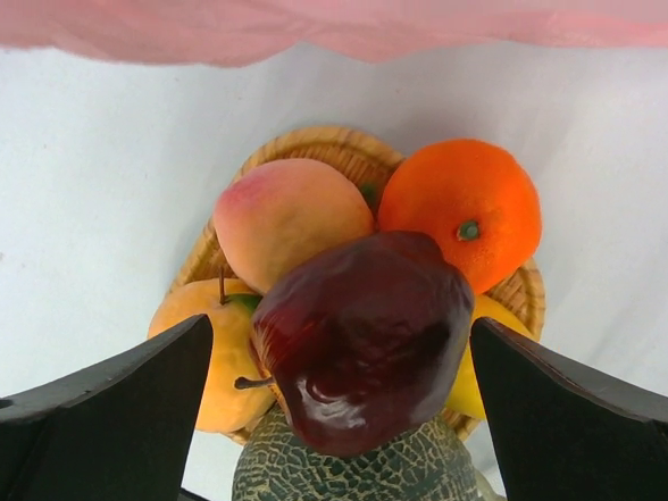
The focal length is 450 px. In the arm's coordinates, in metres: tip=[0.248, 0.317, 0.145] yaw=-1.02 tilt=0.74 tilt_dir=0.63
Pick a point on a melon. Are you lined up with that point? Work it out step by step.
Melon: pixel (409, 493)
Spot straight below the gripper: (341, 326)
Gap right in the image ~ 0.025 m
Gap up in the image ~ -0.072 m
Image right, in the arm's axes = (cos(yaw), sin(yaw)) = (cos(-1.02), sin(-1.02)) = (0.523, -0.852)
Image up, in the arm's axes = (-sin(yaw), cos(yaw)) = (0.852, 0.523)
Move = gap right * image right + gap up * image up = 0.025 * (0.523, -0.852) + (-0.072) * (0.852, 0.523) = (-0.048, -0.059) m
Goal = tip + move = (0.248, 0.317) + (-0.048, -0.059) = (0.200, 0.258) m
Distance to move = sqrt((-0.048)**2 + (-0.059)**2) = 0.076 m
Lined up (within 0.02 m)? 0.076 >= 0.02, so no
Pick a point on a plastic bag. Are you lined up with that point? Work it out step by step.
Plastic bag: pixel (227, 33)
Spot straight below the gripper: (341, 326)
Gap right in the image ~ -0.069 m
Gap up in the image ~ 0.134 m
Image right, in the arm's axes = (cos(yaw), sin(yaw)) = (cos(-1.02), sin(-1.02)) = (0.523, -0.852)
Image up, in the arm's axes = (-sin(yaw), cos(yaw)) = (0.852, 0.523)
Move = gap right * image right + gap up * image up = -0.069 * (0.523, -0.852) + 0.134 * (0.852, 0.523) = (0.078, 0.129) m
Goal = tip + move = (0.248, 0.317) + (0.078, 0.129) = (0.326, 0.446) m
Distance to move = sqrt(0.078**2 + 0.129**2) = 0.151 m
Lined up (within 0.02 m)? 0.151 >= 0.02, so no
